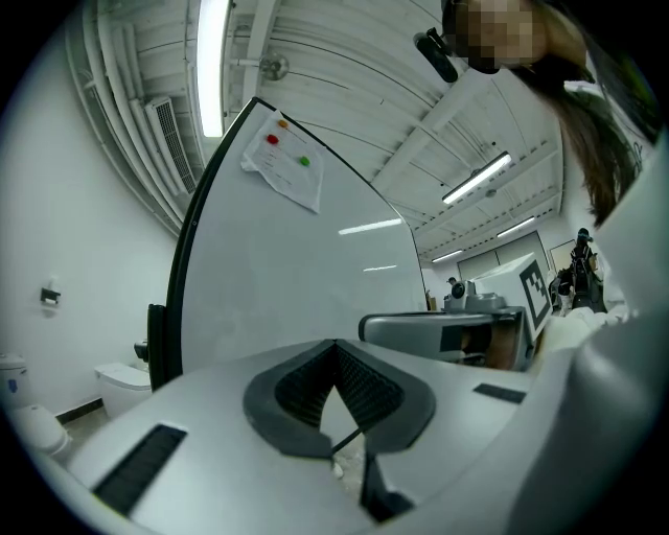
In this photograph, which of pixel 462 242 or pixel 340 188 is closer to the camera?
pixel 340 188

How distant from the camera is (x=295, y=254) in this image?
29.8 centimetres

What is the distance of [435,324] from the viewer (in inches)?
3.87

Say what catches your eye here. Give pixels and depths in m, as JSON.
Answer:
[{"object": "paper sheet", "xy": [282, 167], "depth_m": 0.320}]

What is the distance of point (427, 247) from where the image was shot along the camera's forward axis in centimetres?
426.9

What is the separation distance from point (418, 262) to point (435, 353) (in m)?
1.074

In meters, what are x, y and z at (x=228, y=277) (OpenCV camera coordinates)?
(-0.152, 0.017, 0.200)

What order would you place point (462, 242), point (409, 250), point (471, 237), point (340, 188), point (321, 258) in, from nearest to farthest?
point (321, 258), point (340, 188), point (409, 250), point (471, 237), point (462, 242)

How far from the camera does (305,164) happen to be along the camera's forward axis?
1.256 ft

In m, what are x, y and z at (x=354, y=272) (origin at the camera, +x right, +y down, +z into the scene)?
(0.055, 0.018, 0.431)

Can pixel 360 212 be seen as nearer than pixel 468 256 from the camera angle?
Yes

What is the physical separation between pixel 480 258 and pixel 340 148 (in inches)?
199.16

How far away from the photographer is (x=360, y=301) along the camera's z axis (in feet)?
1.370

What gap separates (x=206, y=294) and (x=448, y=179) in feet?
9.629

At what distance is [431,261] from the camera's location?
15.503 ft

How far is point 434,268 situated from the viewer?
475.3cm

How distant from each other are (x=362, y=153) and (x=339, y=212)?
1701 millimetres

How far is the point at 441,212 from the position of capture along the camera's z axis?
2788mm
